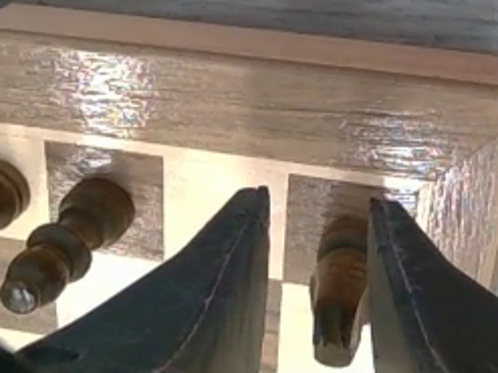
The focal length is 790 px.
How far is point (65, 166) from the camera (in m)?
0.194
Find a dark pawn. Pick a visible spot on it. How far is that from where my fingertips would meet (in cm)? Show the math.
Where the fingertips would meet: pixel (314, 211), depth ≈ 14.9 cm
Dark pawn: pixel (95, 212), depth ≈ 18.4 cm
Forward = object depth - fingertip depth = 18.4 - 14.9 = 3.5 cm
Right of the fingertips ≈ -5.2 cm
Down from the fingertips ≈ 0.5 cm
Distance = √(forward² + right² + down²) = √(3.5² + (-5.2)² + 0.5²) = 6.3 cm
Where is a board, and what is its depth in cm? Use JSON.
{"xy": [190, 111], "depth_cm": 18.3}
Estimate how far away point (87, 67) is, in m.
0.183
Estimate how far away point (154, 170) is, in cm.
19.1
